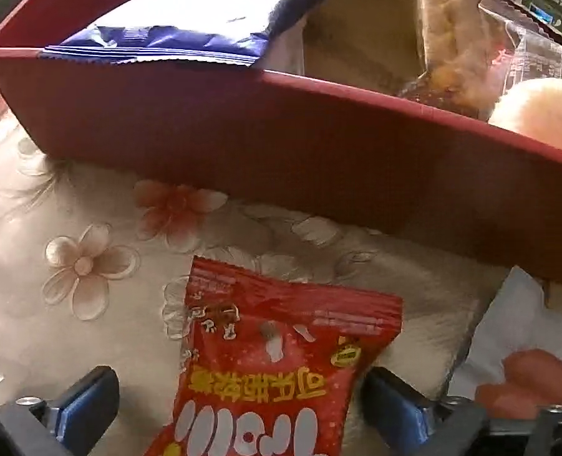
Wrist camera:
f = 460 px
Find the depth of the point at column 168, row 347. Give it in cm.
~15.6 centimetres
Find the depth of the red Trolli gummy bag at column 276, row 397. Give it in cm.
~12.1 centimetres
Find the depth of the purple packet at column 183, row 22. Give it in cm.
~13.8 centimetres
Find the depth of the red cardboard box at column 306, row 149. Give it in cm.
~14.8 centimetres
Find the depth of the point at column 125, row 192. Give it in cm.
~18.9 centimetres
